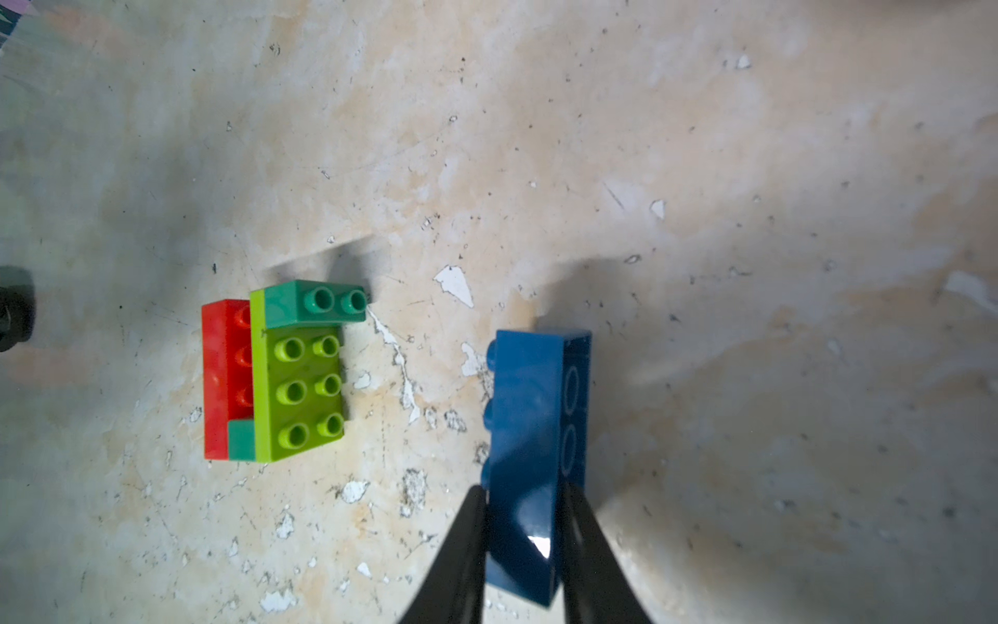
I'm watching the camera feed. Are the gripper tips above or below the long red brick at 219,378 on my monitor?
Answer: The gripper tips appear below the long red brick at 219,378 in the photo.
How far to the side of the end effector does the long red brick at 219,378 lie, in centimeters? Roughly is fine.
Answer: In the left-right direction, the long red brick at 219,378 is displaced from the claw by 12 cm to the left.
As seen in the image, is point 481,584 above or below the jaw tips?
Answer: Point 481,584 appears below the jaw tips in the image.
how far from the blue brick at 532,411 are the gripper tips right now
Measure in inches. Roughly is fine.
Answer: The blue brick at 532,411 lies roughly 1 in from the fingertips.
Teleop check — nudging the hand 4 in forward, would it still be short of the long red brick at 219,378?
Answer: no
